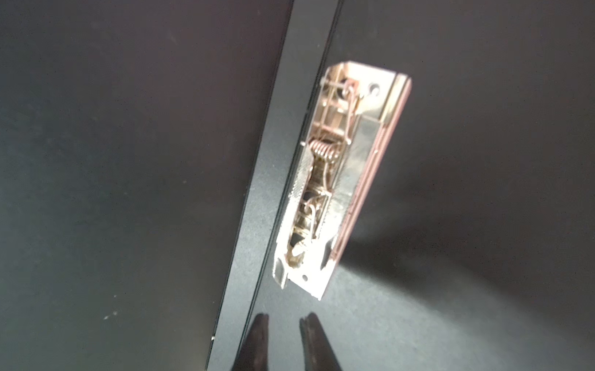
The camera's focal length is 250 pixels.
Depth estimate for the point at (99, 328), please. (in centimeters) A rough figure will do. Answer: 11 centimeters.
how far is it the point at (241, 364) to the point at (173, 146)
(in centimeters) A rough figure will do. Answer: Best guess: 8 centimeters.
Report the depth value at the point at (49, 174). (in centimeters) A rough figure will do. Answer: Maybe 8 centimeters.
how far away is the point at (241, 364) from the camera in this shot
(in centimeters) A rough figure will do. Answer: It's 7 centimeters away.
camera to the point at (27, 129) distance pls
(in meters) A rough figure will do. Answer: Depth: 0.07 meters.
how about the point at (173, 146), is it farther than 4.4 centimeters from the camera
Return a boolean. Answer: true
